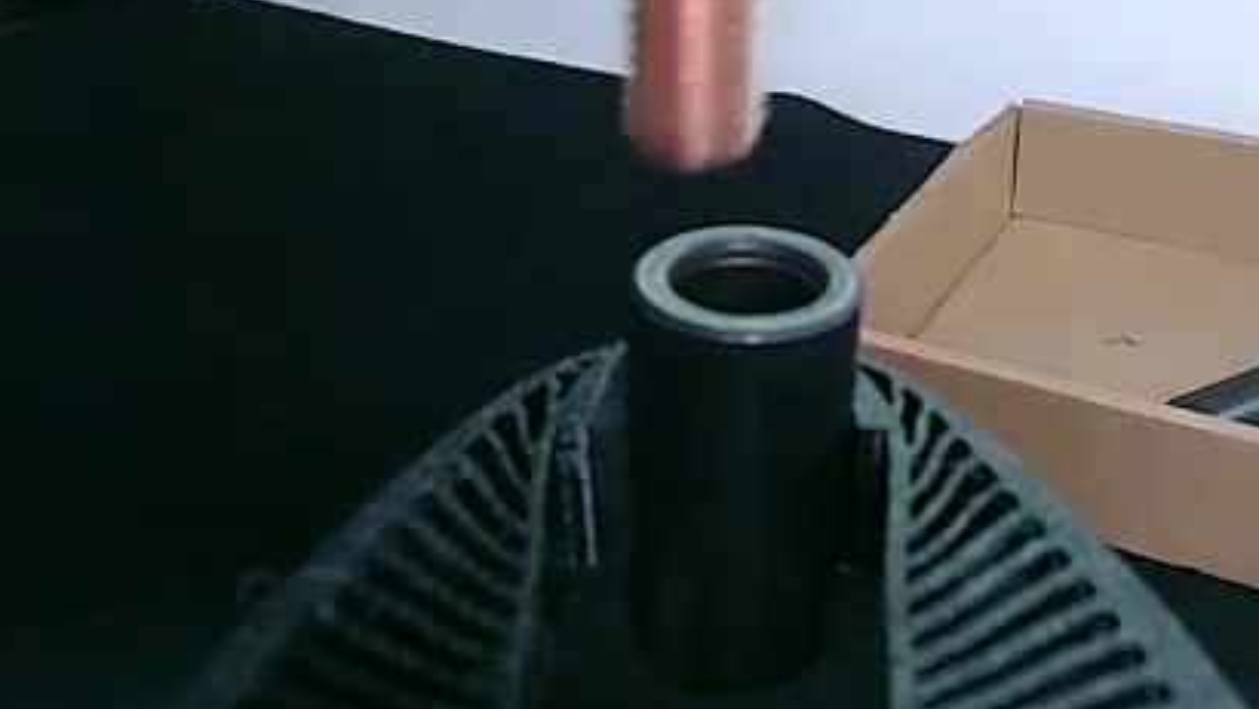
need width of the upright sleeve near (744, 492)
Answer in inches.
Best guess: 0.7 inches.
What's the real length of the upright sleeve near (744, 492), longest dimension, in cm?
Maybe 4.1 centimeters.
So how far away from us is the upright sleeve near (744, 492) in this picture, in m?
Somewhere near 0.116 meters.
